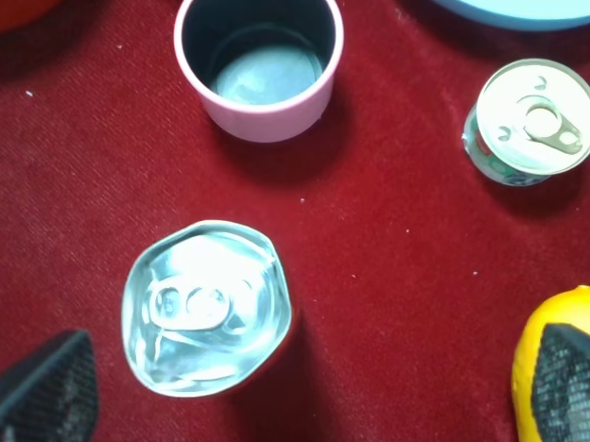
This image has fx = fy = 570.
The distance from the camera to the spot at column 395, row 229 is 13.0 inches.
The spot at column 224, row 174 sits 13.2 inches from the camera.
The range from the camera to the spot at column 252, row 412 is 12.1 inches.
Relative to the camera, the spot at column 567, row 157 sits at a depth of 12.0 inches.
